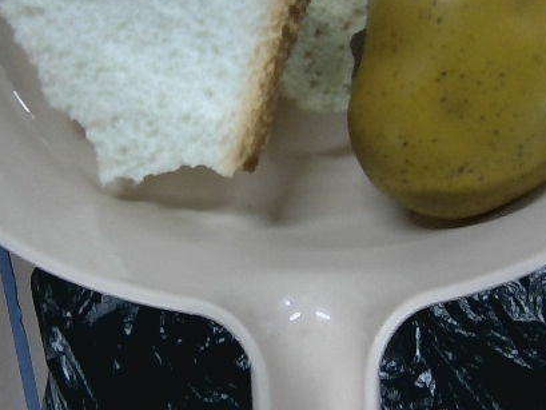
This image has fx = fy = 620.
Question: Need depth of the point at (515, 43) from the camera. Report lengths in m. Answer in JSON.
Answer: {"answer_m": 0.17}

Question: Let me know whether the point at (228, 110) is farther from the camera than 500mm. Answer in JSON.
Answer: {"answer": false}

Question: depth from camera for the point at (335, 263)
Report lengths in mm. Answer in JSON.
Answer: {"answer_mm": 186}

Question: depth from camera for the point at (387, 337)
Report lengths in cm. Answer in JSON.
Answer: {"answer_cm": 15}

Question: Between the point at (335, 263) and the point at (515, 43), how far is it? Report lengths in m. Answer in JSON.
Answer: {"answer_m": 0.08}

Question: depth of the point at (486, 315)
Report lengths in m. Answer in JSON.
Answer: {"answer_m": 0.37}

